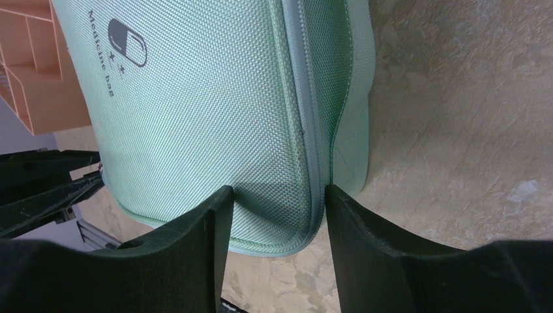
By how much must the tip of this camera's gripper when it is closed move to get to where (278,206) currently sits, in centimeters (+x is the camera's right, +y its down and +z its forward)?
(0.0, 0.6, -1.6)

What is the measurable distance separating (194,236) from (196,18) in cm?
9.5

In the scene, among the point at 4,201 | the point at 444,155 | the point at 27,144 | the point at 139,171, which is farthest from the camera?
the point at 27,144

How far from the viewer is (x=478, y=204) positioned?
0.547ft

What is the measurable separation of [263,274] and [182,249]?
0.869 ft

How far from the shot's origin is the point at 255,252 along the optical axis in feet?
0.494

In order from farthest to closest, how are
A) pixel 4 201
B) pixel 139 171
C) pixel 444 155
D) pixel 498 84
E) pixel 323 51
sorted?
pixel 4 201 > pixel 139 171 > pixel 444 155 > pixel 498 84 > pixel 323 51

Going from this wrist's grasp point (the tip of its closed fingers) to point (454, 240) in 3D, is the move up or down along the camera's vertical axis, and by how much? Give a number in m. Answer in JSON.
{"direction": "down", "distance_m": 0.036}

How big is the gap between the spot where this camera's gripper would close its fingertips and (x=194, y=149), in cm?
5.1

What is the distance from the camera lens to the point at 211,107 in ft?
0.450

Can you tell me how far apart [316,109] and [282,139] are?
0.019m

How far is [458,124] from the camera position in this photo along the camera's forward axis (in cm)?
16.1

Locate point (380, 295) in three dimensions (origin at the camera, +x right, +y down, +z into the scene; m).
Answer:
(0.024, 0.033, 0.069)

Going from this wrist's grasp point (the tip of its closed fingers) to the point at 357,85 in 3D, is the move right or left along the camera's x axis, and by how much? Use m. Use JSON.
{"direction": "right", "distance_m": 0.040}

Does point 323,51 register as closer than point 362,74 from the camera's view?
Yes

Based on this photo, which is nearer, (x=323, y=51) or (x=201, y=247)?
(x=201, y=247)

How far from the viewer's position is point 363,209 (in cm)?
10.6

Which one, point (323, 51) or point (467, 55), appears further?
point (467, 55)

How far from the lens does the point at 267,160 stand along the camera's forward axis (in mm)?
129

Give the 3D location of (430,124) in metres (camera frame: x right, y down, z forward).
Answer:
(0.090, -0.022, 0.170)

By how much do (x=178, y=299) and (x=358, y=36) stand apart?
131 mm

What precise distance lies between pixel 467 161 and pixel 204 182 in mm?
152

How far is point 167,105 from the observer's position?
154 millimetres

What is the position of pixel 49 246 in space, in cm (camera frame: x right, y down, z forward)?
(-3.0, 1.1, 3.6)

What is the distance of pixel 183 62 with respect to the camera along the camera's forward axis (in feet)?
0.451

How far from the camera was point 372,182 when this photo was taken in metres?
0.205

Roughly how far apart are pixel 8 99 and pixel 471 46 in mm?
638
